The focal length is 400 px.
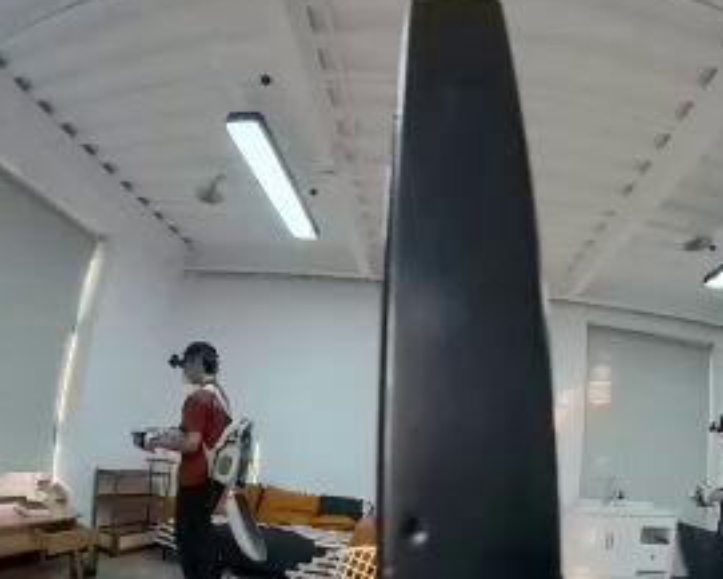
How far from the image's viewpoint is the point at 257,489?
3297 mm

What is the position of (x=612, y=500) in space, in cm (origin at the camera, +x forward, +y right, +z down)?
(282.5, 225.2, 181.9)

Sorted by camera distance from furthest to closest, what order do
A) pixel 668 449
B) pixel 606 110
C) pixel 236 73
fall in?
pixel 668 449 → pixel 236 73 → pixel 606 110

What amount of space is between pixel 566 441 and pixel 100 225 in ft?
14.51

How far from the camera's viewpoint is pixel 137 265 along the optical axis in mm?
3720

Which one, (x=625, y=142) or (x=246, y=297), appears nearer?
(x=625, y=142)

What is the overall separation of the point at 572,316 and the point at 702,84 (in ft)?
8.22

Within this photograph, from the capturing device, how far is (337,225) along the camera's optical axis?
3660mm

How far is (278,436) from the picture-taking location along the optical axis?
359.4 centimetres

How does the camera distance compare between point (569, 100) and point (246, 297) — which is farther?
point (246, 297)

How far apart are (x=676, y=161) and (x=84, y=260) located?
167.05 inches

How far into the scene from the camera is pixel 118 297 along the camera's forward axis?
3519 millimetres

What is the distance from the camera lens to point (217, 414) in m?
2.22

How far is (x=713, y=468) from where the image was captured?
278.0 cm

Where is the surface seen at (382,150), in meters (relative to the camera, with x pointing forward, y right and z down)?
(2.659, 0.119, -0.890)

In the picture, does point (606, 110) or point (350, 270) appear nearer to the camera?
point (606, 110)

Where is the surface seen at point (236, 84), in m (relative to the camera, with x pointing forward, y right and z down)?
(2.314, -0.715, -1.169)

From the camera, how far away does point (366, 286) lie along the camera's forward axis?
404.5 centimetres

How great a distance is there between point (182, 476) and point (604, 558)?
3137 mm

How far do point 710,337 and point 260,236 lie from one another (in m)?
4.76

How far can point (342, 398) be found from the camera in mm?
3635

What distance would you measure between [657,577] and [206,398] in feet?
12.14

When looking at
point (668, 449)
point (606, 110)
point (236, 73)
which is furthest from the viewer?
point (668, 449)
